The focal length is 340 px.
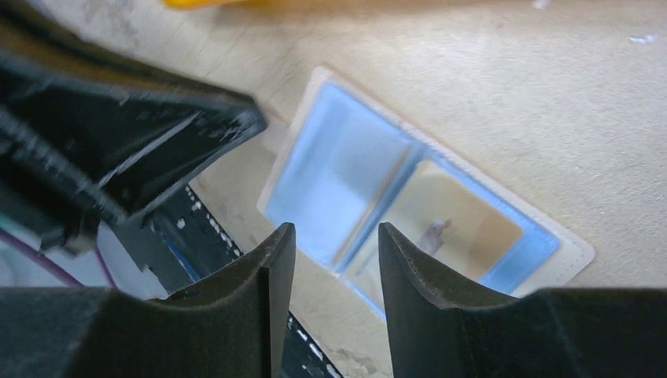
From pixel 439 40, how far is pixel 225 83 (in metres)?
0.146

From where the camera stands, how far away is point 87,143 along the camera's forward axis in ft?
0.451

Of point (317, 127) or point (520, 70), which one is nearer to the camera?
point (520, 70)

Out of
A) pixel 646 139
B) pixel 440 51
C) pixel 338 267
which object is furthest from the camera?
pixel 338 267

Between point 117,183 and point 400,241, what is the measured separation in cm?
12.4

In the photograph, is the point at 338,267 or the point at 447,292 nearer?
the point at 447,292

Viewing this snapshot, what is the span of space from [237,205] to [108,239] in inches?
8.34

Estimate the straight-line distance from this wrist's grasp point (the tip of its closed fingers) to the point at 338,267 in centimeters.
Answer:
7.2

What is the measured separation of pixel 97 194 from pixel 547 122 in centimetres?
18.8

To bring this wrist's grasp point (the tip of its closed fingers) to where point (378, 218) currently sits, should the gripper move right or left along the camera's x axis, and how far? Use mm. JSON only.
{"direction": "right", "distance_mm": 23}

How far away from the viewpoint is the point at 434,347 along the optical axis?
0.191ft

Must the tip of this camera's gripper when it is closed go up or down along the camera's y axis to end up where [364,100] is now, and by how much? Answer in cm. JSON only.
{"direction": "up", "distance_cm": 6.5}

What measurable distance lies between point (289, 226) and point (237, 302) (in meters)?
0.077

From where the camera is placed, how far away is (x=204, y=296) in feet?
0.229

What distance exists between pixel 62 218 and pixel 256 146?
0.117 meters

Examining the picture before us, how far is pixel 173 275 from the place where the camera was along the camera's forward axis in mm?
310

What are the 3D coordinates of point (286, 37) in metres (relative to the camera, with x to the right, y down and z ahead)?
(-0.031, -0.091, 0.198)

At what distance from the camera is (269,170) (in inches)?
8.97

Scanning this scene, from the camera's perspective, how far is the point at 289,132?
21.1cm

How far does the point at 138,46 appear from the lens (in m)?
0.275

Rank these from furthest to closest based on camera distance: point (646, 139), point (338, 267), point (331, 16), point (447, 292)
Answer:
point (338, 267)
point (331, 16)
point (646, 139)
point (447, 292)

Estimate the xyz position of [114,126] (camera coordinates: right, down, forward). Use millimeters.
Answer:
(-93, -28, 139)

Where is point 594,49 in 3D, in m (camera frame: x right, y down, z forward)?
(0.096, -0.055, 0.127)

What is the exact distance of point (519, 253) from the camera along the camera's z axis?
0.155 m

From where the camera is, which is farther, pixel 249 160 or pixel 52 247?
pixel 249 160

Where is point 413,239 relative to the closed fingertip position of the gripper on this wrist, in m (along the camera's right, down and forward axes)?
(0.041, 0.008, 0.032)

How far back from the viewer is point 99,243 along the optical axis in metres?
0.382
